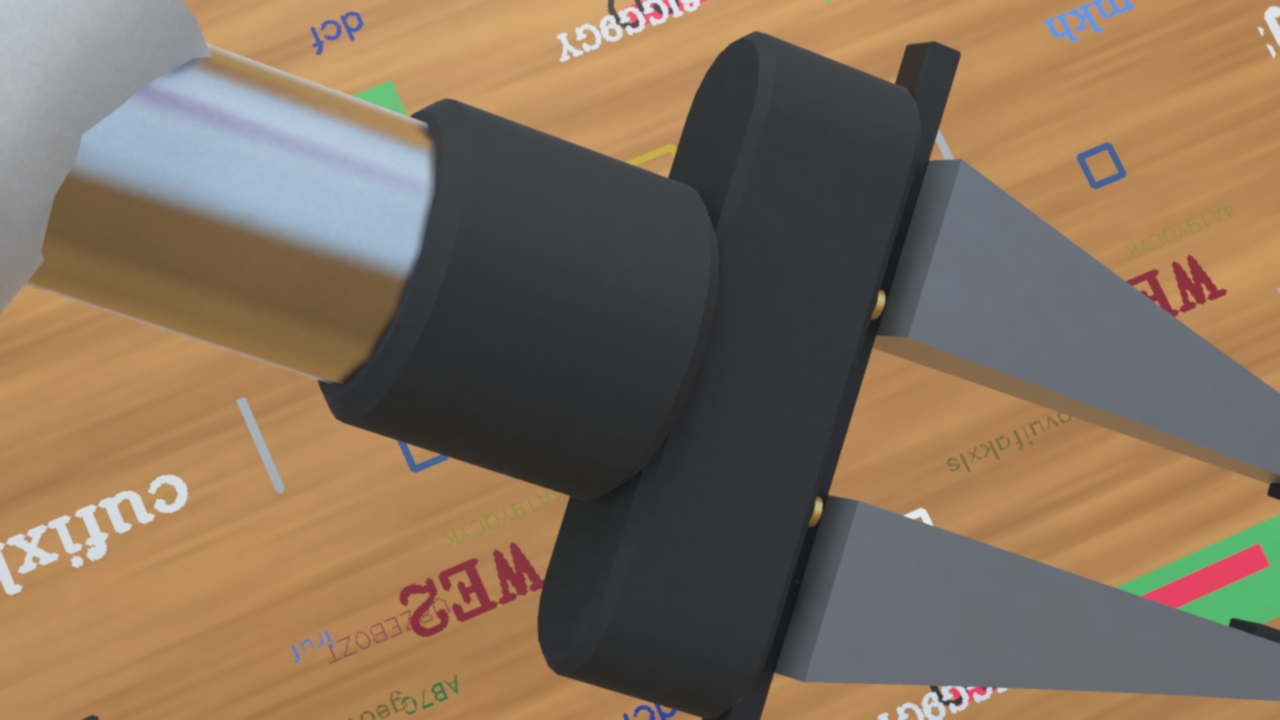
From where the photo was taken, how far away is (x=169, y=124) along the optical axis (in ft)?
1.499

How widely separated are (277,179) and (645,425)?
67 mm

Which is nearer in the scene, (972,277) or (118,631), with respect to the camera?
(972,277)

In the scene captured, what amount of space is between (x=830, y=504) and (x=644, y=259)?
5.8 cm

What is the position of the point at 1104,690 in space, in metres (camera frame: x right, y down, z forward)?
(0.076, 0.054, 0.527)

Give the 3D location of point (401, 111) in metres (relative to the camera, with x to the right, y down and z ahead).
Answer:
(-0.062, -0.065, 0.844)

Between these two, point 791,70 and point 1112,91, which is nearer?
point 791,70

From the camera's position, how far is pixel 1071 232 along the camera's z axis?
0.858 metres

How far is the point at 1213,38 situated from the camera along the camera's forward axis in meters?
0.877

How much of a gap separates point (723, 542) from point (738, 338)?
1.23 inches

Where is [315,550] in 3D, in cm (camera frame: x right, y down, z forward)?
(-8.1, 4.8, 81.1)

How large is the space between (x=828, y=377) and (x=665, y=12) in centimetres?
37.1

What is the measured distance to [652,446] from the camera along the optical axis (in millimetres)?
487

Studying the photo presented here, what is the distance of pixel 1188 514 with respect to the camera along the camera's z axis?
84.1cm

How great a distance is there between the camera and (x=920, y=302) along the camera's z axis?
0.507 m

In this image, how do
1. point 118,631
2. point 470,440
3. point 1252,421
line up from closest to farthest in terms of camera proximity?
point 470,440 < point 1252,421 < point 118,631

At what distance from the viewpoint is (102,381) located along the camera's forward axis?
816 millimetres

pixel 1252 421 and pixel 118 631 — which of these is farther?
pixel 118 631

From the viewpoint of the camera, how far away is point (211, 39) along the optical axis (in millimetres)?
843

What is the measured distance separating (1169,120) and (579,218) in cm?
42.2

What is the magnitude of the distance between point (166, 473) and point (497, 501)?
83 mm

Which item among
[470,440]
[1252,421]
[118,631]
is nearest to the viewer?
[470,440]

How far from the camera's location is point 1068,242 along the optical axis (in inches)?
20.42
